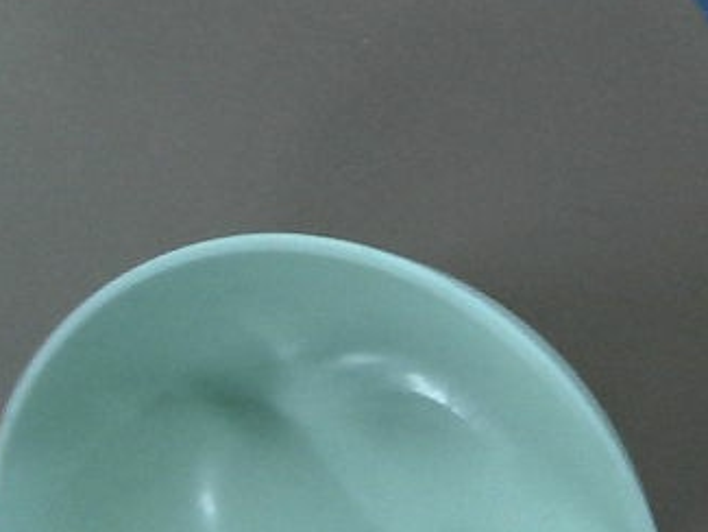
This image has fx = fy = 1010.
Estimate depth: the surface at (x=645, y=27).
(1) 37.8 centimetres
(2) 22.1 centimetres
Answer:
2
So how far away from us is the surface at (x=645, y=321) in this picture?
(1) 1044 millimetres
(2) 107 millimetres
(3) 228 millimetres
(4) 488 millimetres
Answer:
3
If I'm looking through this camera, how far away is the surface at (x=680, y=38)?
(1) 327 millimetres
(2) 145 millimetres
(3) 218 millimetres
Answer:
3
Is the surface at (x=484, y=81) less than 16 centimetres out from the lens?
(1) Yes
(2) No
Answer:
2
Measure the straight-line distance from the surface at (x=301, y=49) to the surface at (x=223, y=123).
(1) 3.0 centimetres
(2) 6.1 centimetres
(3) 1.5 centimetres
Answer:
1
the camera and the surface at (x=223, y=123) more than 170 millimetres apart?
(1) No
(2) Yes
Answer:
2
